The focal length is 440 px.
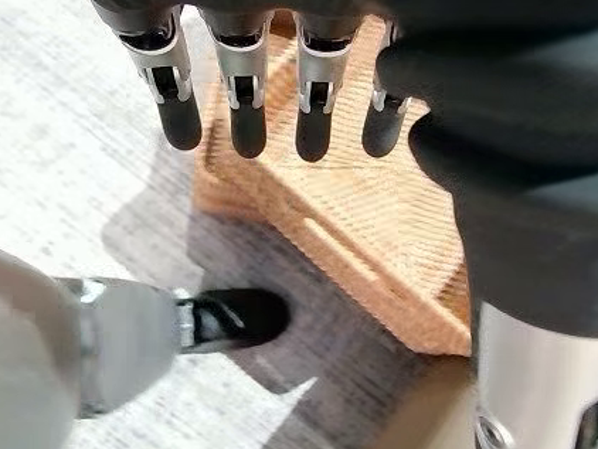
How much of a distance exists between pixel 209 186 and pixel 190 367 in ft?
0.715

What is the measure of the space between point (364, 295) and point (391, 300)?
0.134 ft

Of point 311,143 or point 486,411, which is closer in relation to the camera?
point 486,411

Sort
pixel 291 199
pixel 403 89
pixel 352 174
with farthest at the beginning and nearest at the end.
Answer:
pixel 352 174 > pixel 291 199 > pixel 403 89

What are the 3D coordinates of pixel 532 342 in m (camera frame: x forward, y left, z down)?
(0.067, -0.034, 0.017)

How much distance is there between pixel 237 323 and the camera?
49.9 centimetres

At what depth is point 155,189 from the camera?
546 mm

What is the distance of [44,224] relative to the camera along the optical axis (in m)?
0.511

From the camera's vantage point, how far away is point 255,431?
516mm

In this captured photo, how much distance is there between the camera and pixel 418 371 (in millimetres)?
578

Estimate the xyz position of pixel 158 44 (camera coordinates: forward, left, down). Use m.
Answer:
(0.124, 0.039, -0.050)

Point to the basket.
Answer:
(376, 218)

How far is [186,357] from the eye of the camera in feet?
1.692

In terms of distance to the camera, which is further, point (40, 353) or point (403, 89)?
point (40, 353)

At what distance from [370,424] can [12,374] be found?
1.622 feet

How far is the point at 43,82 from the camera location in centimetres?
54.3

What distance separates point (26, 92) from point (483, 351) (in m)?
0.617

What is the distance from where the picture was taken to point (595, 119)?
49 millimetres
